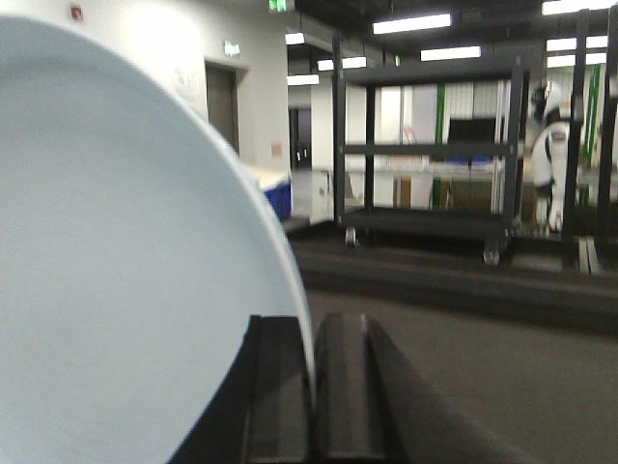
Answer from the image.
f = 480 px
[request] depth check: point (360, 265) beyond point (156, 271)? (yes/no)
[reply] Yes
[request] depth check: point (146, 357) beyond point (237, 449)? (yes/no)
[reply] Yes
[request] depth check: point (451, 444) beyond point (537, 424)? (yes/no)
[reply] No
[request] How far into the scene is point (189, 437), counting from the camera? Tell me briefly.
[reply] It's about 69 millimeters away.
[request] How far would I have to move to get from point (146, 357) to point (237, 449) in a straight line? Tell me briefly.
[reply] I'd say 81 millimeters.
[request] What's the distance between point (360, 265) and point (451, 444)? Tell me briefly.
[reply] Roughly 1107 millimeters in a straight line.
